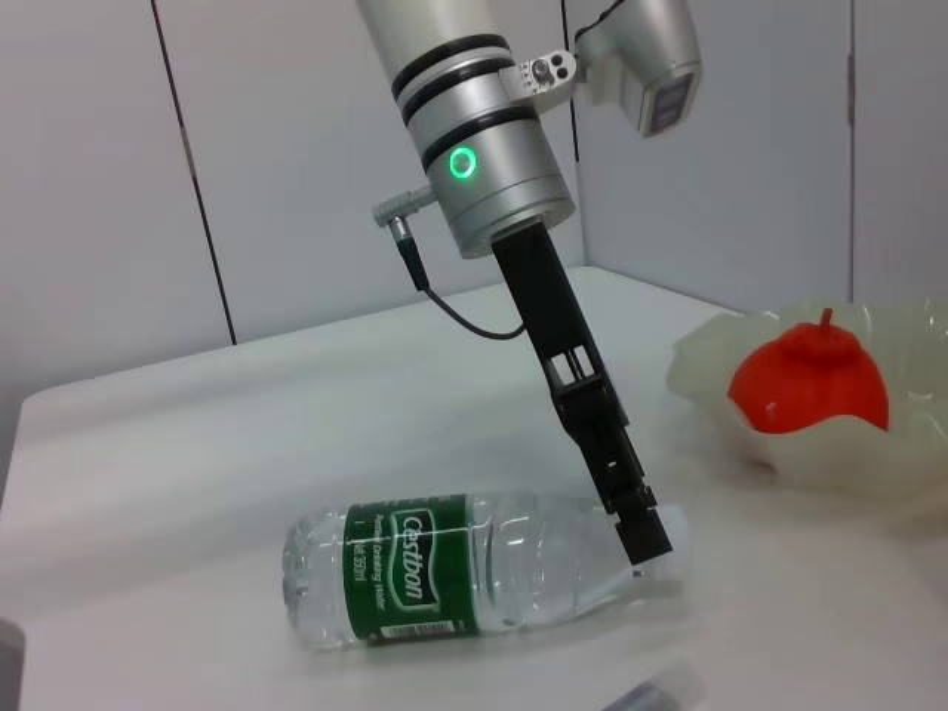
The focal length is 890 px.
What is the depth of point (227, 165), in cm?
87.7
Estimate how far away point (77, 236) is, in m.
0.844
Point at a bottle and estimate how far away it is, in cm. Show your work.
Pixel: (476, 563)
Endpoints: (284, 581), (688, 544)
Size in pixels = sqrt((688 - 284)^2 + (581 - 544)^2) = 406 px
Physical size ≈ 18.2 cm
Depth = focal length * physical size / size in pixels = 890 * 18.2 / 406 = 39.9 cm
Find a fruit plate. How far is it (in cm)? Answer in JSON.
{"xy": [837, 455], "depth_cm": 45.1}
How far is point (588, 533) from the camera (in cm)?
40.3
